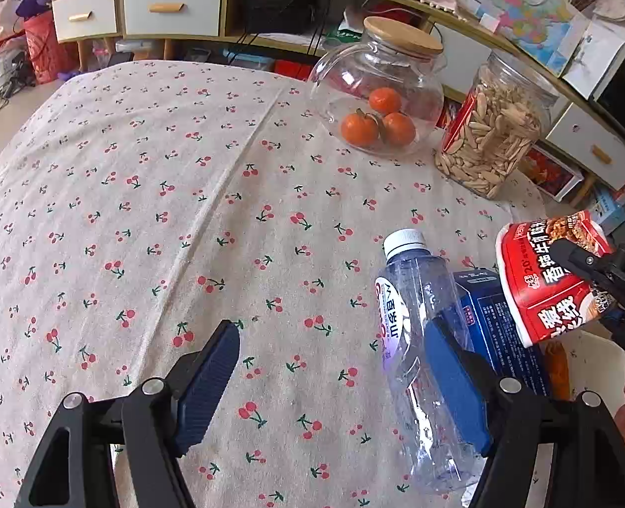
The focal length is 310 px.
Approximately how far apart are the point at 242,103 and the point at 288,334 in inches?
10.15

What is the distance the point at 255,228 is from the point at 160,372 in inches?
5.12

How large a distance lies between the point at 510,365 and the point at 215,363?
0.188 metres

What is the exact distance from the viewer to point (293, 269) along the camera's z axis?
0.227 m

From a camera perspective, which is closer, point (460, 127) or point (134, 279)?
point (134, 279)

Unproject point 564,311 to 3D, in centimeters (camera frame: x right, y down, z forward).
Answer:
(16.0, 3.8, 14.5)

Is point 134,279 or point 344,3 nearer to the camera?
point 134,279

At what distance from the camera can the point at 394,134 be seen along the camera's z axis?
29.6 centimetres

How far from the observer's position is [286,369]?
0.621ft

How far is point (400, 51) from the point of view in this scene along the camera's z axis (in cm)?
22.8

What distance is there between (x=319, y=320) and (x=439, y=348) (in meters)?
0.119

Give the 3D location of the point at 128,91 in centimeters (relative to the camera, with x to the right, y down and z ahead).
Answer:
(-24.6, -20.8, 30.7)

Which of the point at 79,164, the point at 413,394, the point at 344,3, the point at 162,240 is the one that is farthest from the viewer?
the point at 344,3

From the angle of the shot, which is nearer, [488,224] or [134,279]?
[134,279]

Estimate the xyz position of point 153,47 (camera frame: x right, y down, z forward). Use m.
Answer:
(-0.543, -0.674, 0.744)

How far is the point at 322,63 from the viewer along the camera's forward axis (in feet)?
0.738

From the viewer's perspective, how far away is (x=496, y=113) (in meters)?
0.235

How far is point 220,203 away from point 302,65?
73.7cm

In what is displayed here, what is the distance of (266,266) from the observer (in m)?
0.225

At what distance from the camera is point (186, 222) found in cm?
22.7

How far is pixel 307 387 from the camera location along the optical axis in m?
0.185

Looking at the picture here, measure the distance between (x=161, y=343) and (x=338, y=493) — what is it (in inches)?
5.85

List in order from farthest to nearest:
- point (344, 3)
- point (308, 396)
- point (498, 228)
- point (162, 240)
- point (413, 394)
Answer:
point (344, 3) → point (498, 228) → point (162, 240) → point (308, 396) → point (413, 394)
